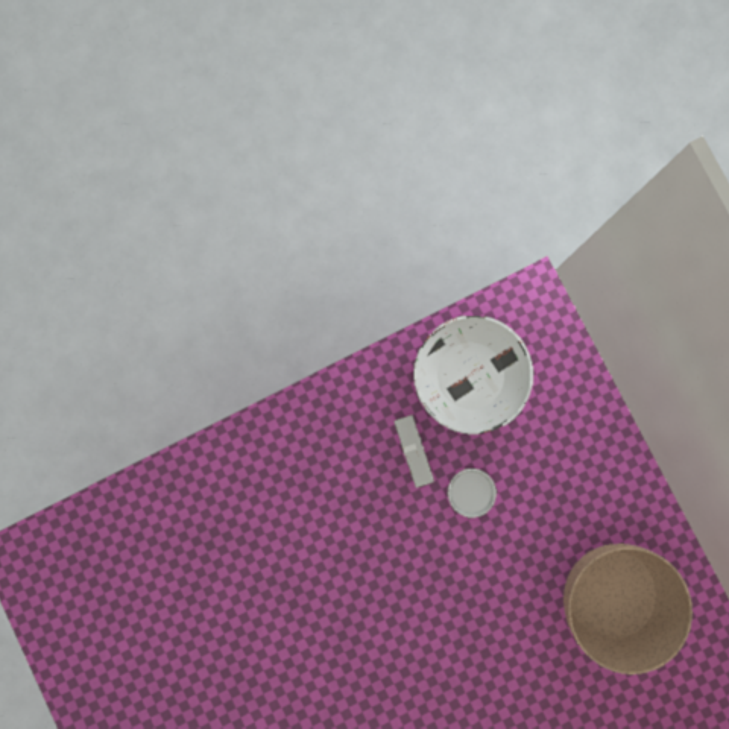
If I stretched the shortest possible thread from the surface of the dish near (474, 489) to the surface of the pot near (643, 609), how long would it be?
168mm
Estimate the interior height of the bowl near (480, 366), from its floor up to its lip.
49mm
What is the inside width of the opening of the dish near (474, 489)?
79mm
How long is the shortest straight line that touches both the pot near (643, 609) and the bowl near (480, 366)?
255mm
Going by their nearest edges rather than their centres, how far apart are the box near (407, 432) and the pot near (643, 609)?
274mm
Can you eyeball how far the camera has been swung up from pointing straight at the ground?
5°
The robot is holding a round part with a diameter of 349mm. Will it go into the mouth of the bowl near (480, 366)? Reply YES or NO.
NO
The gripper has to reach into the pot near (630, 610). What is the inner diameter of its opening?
192mm
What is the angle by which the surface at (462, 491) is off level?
0°
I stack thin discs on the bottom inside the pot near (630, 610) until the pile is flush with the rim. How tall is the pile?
93mm
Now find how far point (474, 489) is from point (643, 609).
358mm
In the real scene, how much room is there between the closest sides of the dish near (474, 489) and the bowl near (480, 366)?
71mm
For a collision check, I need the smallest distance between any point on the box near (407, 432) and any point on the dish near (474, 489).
30mm
